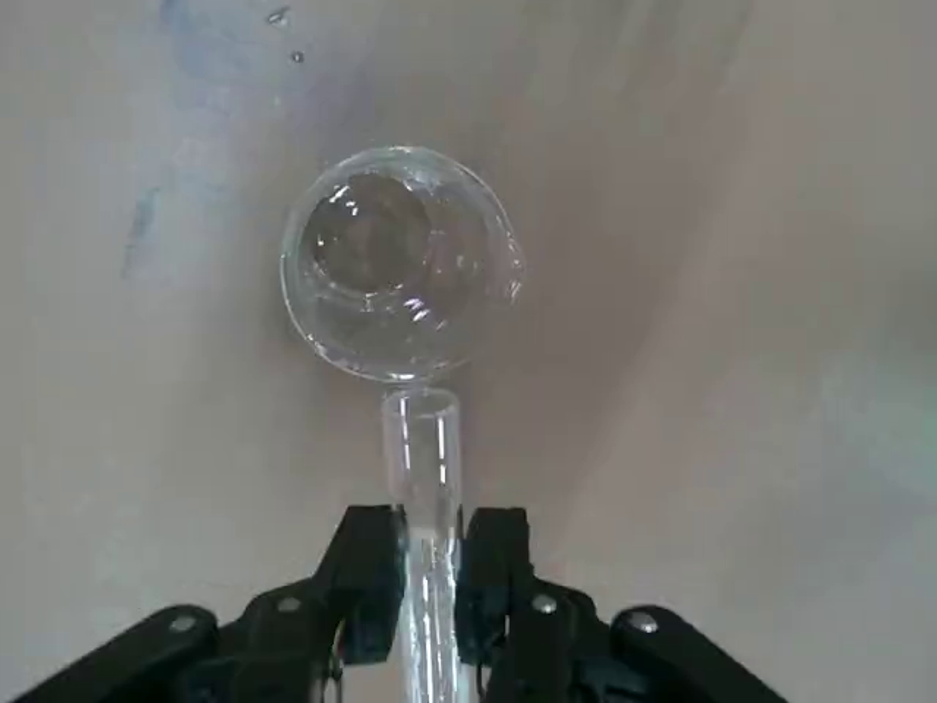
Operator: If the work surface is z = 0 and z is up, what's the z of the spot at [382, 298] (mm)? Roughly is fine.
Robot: About 24 mm.
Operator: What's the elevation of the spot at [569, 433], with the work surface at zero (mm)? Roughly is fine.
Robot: About 0 mm.
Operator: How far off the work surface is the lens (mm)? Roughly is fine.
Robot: About 278 mm.
